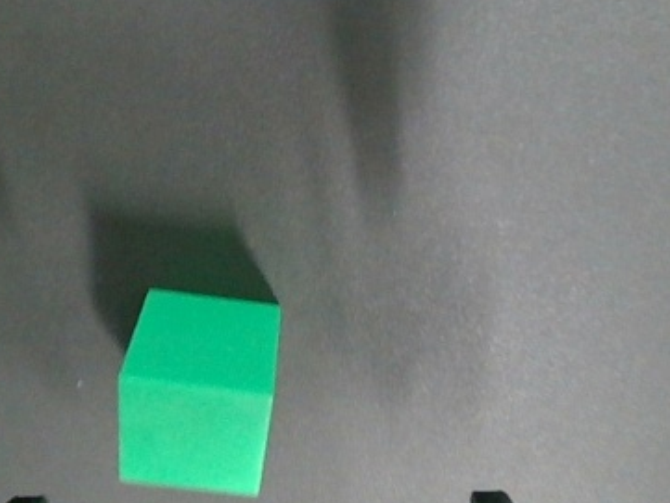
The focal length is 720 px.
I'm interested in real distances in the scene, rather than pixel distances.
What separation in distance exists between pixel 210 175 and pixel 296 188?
0.066 ft

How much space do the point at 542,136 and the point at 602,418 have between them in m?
0.093

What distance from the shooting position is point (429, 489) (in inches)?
8.84

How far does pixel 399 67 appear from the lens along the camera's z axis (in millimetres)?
155

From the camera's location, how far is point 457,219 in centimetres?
17.4

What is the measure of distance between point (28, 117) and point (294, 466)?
0.126 meters

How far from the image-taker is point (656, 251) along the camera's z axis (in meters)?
0.180

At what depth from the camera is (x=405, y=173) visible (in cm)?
16.8

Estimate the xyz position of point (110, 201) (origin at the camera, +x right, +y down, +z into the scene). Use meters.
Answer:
(-0.054, -0.012, 0.171)

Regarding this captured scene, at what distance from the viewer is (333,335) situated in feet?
0.632

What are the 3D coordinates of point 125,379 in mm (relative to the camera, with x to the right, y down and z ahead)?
(-46, 28, 157)

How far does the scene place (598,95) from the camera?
15.9 cm

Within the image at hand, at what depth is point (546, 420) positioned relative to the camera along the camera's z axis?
0.210m

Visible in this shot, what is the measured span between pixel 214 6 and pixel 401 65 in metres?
0.041

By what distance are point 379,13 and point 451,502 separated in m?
0.153

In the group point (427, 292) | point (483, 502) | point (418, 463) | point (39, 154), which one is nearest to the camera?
point (483, 502)

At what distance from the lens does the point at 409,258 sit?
7.09 inches

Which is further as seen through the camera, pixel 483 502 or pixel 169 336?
pixel 169 336

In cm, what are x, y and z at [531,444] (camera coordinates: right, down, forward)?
(5.9, 5.8, 21.5)

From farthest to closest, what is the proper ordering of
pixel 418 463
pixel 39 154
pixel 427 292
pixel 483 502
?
pixel 418 463 > pixel 427 292 > pixel 39 154 > pixel 483 502

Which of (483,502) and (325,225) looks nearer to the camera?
(483,502)

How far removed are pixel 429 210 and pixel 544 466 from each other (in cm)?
9.8

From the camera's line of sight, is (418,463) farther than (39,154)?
Yes
